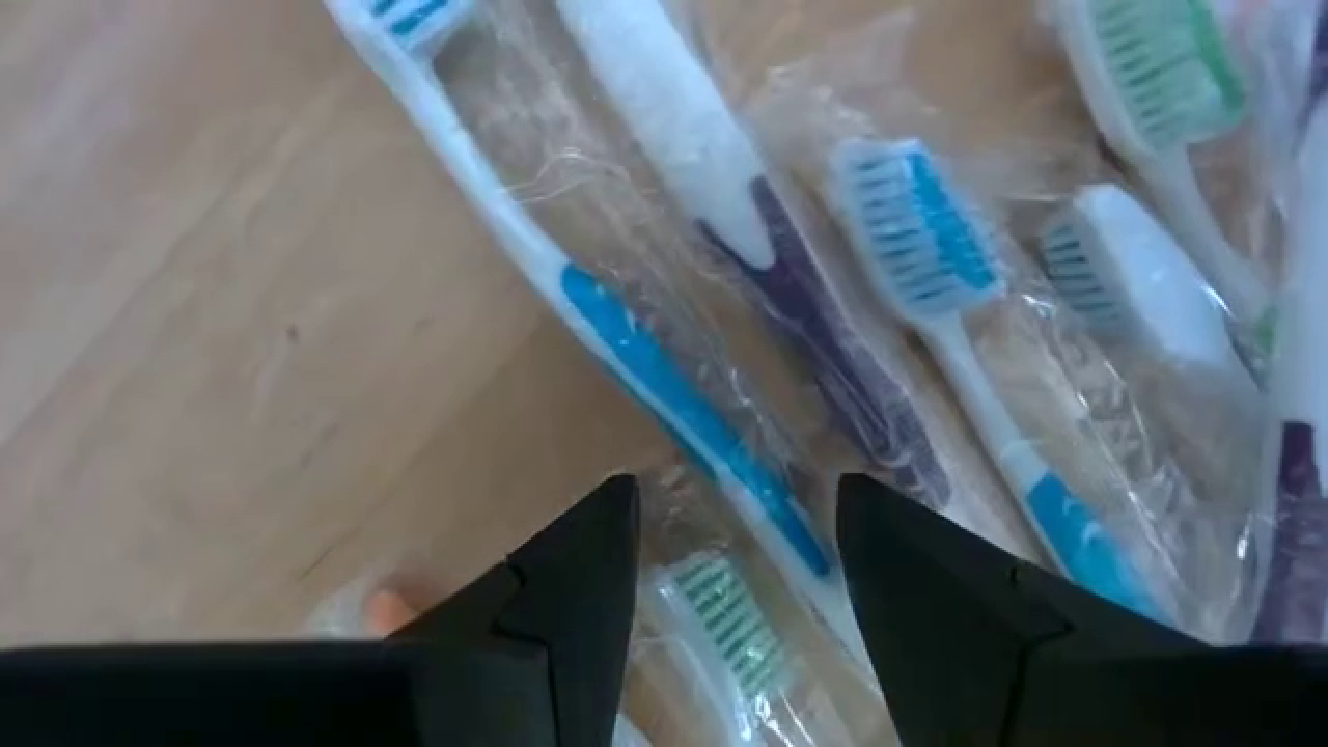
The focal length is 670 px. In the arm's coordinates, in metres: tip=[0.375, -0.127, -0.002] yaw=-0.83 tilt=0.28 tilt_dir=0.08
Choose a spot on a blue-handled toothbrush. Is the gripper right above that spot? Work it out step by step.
Blue-handled toothbrush: pixel (665, 405)
Spot straight below the gripper: (731, 497)
Offset right in the image ≈ -0.011 m
Offset up in the image ≈ 0.017 m
Image right, in the arm's axes = (cos(yaw), sin(yaw)) = (cos(-0.83), sin(-0.83)) = (0.675, -0.738)
Image up, in the arm's axes = (-sin(yaw), cos(yaw)) = (0.738, 0.675)
Move = offset right · image right + offset up · image up = -0.011 · (0.675, -0.738) + 0.017 · (0.738, 0.675) = (0.005, 0.020) m
New position = tip + move = (0.375, -0.127) + (0.005, 0.020) = (0.380, -0.107) m
Distance to move = √(0.005² + 0.020²) = 0.021 m
Lined up (within 0.02 m)? 0.021 ≥ 0.02, so no
